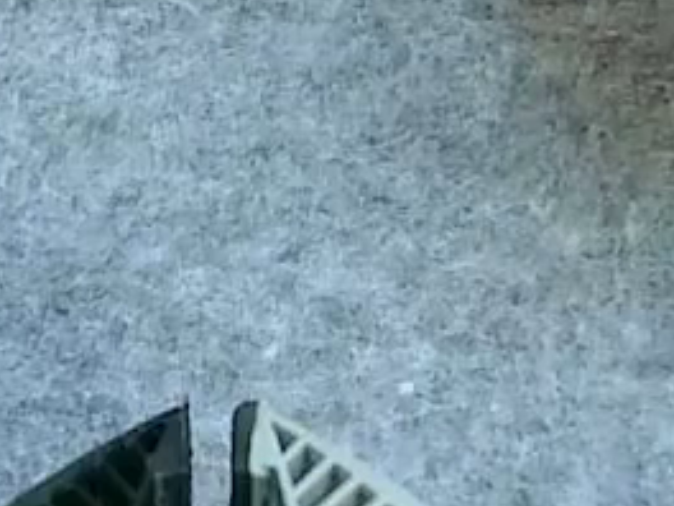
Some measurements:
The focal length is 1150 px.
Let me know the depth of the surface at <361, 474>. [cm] 11 cm
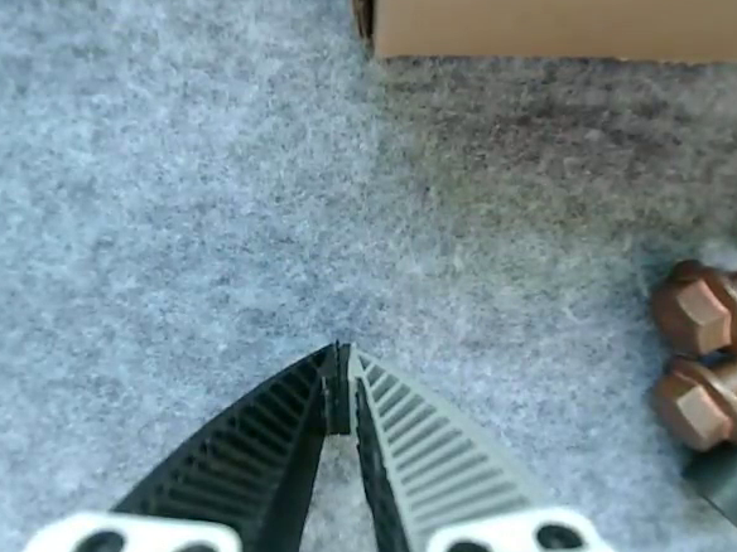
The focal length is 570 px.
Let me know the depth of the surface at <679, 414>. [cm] 11 cm
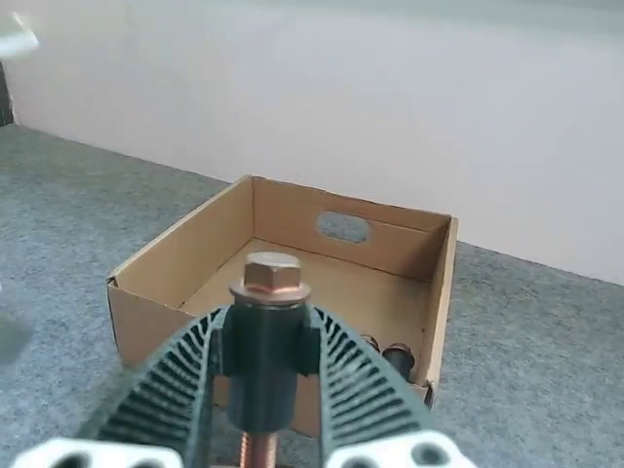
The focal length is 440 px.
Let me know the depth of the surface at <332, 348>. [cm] 11 cm
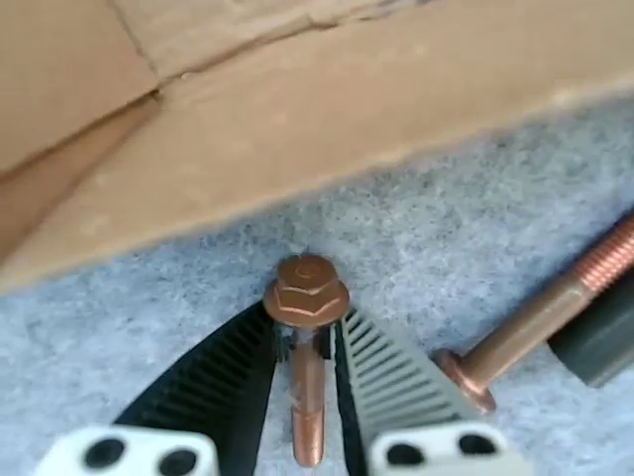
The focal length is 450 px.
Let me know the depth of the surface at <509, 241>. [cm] 10 cm
